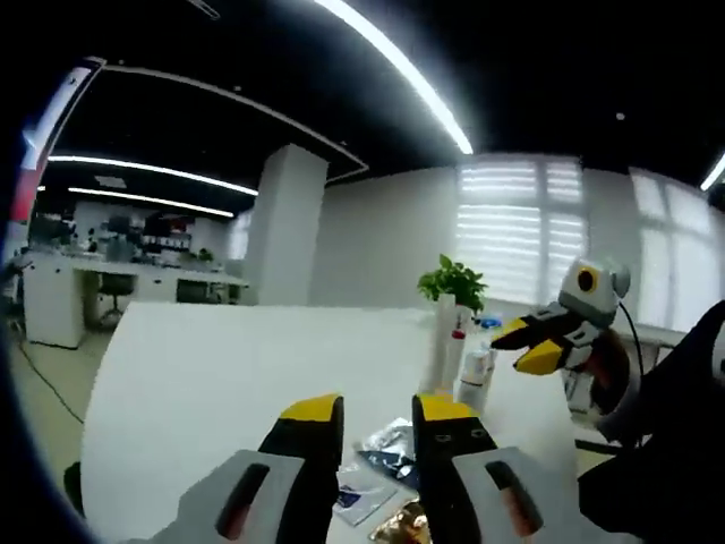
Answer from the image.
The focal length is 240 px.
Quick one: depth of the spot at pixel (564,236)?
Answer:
~6.0 ft
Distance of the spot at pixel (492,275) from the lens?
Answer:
~7.5 ft
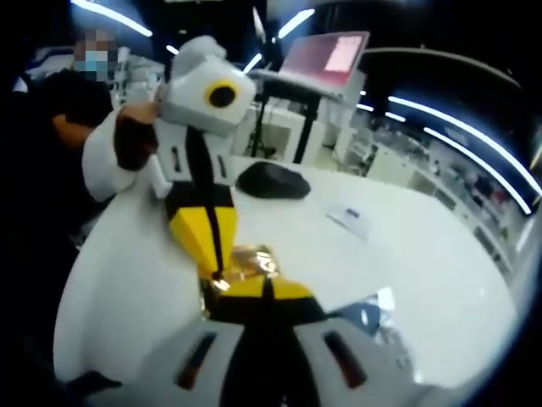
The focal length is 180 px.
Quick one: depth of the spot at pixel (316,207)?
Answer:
~0.8 ft
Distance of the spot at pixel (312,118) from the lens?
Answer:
~1.9 ft
